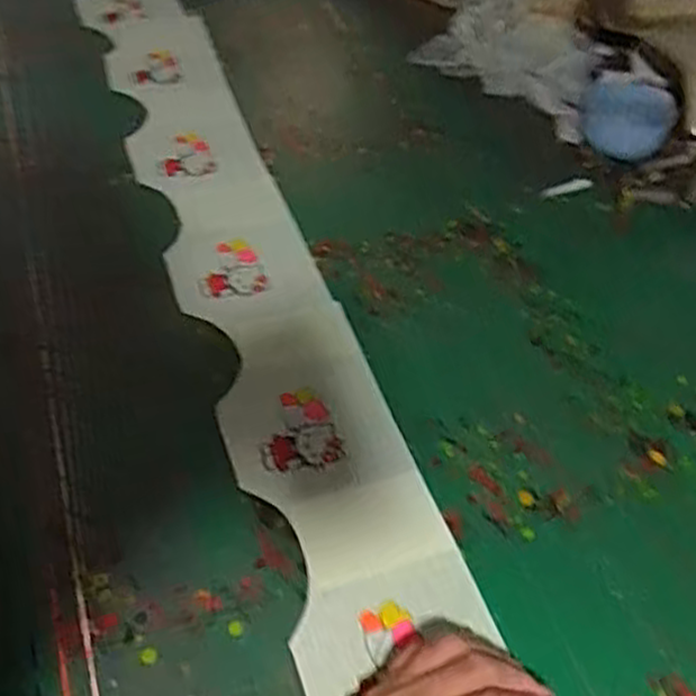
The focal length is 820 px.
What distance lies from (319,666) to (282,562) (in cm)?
8.4

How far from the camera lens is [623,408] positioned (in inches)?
28.37

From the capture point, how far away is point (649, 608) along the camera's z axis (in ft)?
1.909

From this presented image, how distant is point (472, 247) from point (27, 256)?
54.3 centimetres

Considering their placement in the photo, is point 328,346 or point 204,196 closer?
point 328,346

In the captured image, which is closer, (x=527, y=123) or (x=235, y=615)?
(x=235, y=615)

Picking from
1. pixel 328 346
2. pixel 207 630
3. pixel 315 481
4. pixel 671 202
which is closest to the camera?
pixel 207 630

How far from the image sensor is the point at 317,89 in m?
1.063

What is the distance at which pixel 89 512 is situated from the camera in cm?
65.8

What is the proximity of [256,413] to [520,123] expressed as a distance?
20.99 inches

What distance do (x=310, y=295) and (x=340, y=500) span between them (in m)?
0.244

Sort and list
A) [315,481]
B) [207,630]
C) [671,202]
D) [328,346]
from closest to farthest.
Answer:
1. [207,630]
2. [315,481]
3. [328,346]
4. [671,202]

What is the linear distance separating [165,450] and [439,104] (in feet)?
1.841

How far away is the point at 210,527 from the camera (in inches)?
25.27

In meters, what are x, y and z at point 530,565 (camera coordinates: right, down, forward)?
(0.138, 0.164, 0.610)

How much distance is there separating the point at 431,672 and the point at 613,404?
342 mm

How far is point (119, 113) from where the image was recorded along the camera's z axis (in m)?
1.100

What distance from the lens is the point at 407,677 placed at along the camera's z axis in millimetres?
479

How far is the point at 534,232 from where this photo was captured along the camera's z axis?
0.874m

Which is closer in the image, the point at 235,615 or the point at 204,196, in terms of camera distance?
the point at 235,615

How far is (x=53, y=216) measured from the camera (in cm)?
98.2

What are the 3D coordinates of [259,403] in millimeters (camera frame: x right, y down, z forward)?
(-74, 47, 711)

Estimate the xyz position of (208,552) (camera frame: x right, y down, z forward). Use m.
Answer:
(-0.102, 0.152, 0.622)
